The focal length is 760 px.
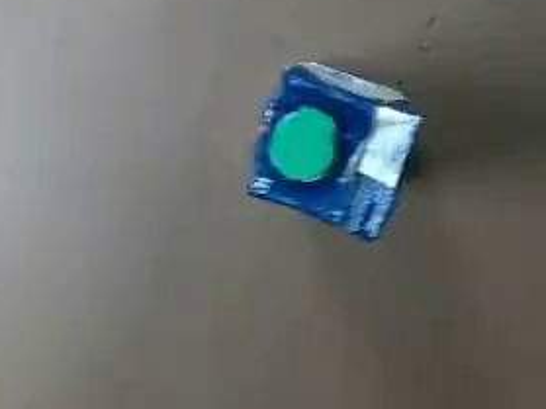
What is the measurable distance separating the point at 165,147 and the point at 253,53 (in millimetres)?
95

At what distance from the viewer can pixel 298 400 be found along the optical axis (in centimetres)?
58.8

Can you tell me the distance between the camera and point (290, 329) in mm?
580

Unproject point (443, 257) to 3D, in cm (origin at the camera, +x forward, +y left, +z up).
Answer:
(55.9, -12.8, -3.9)

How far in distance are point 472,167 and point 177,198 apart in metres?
0.220

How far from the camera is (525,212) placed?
0.548 meters

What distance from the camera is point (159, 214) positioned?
57.7 centimetres

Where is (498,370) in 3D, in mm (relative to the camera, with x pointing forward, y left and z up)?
(567, -172, -127)

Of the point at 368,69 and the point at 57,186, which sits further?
the point at 57,186

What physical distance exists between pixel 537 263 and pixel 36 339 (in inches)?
15.22

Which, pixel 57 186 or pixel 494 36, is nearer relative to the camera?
pixel 494 36

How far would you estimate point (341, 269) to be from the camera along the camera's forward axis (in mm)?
569

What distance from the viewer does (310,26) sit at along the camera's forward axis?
545 millimetres

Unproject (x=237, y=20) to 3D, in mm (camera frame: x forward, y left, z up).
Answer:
(549, 25, 133)

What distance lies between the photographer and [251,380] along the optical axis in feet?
1.933

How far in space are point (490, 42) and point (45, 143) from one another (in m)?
0.335

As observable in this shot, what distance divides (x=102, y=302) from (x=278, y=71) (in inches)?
8.70

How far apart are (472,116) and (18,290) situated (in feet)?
1.204

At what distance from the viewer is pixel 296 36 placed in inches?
21.52

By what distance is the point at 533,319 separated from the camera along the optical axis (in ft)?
1.834

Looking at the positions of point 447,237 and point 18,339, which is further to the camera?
point 18,339
